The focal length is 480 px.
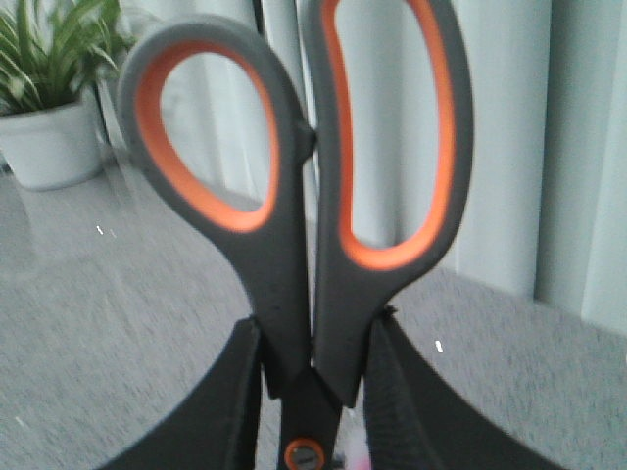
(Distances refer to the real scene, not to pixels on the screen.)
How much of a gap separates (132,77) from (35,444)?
13.39 inches

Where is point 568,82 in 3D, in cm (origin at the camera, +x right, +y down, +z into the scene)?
(19.0, -10.7, 36.6)

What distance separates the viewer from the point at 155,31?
0.092 m

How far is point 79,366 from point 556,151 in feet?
1.415

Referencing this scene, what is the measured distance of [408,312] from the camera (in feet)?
1.389

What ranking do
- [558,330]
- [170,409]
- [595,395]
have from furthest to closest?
[558,330] > [170,409] > [595,395]

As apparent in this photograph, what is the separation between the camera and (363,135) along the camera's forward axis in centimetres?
50.6

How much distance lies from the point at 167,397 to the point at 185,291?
0.145m

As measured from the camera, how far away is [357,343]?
10.6cm

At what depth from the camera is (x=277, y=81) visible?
9.3 cm

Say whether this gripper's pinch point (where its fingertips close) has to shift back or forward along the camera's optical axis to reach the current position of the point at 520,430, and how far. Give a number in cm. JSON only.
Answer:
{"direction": "forward", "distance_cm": 18.8}

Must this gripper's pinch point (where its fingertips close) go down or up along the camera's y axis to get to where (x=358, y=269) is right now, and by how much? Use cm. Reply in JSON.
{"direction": "up", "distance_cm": 2.2}

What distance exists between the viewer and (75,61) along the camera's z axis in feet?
2.381

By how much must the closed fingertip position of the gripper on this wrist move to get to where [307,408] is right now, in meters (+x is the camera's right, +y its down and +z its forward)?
(-0.003, 0.012, -0.002)

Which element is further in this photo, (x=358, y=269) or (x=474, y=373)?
(x=474, y=373)

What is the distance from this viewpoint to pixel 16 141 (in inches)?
29.05

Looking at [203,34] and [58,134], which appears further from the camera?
[58,134]

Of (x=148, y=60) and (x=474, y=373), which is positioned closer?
(x=148, y=60)

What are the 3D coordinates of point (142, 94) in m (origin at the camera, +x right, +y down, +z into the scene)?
(-0.035, -0.026, 0.097)

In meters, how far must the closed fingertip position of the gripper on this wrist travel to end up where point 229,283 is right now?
0.393

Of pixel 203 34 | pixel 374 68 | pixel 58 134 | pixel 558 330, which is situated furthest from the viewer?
pixel 58 134

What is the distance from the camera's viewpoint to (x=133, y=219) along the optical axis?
678 millimetres

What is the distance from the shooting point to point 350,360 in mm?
108

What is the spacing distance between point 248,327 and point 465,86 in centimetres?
6.9

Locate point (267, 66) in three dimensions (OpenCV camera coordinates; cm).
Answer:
(-0.9, -3.0, 9.2)

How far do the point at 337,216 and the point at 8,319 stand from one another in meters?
0.496

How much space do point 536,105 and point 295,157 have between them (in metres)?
0.335
